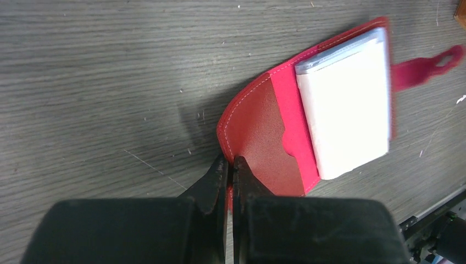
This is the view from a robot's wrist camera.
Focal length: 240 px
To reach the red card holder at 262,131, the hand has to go right.
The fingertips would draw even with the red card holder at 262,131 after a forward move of 1.7 centimeters.
